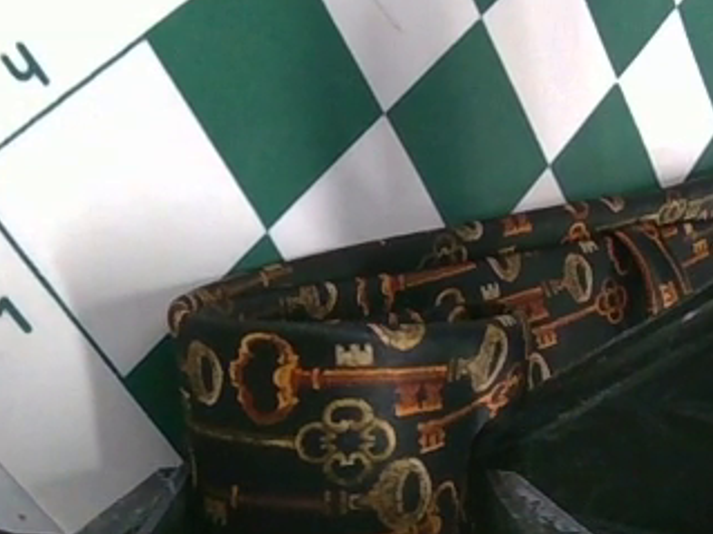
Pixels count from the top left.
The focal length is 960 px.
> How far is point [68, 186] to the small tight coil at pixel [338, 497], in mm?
A straight line from point [68, 186] to the small tight coil at pixel [338, 497] would be 61 millimetres long.
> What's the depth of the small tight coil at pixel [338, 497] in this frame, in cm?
The small tight coil at pixel [338, 497] sits 12.4 centimetres from the camera.
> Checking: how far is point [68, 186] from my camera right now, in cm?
The camera sees point [68, 186] at a depth of 14.3 centimetres.
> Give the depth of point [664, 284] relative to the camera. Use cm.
The camera is separated from point [664, 284] by 22.1 centimetres.
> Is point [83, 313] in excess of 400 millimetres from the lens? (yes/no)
No
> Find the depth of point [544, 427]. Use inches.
The camera is separated from point [544, 427] by 5.6 inches.
